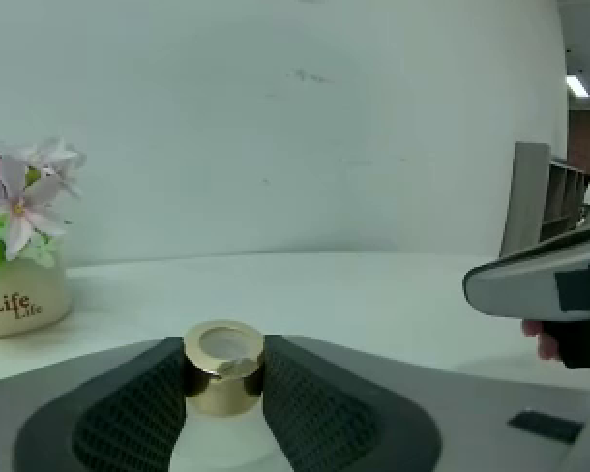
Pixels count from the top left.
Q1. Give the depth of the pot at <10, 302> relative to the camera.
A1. ~17.2 centimetres

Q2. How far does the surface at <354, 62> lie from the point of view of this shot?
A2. ~50.4 centimetres

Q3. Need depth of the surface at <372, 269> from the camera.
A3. ~47.9 centimetres

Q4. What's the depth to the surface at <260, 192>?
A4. ~46.5 centimetres

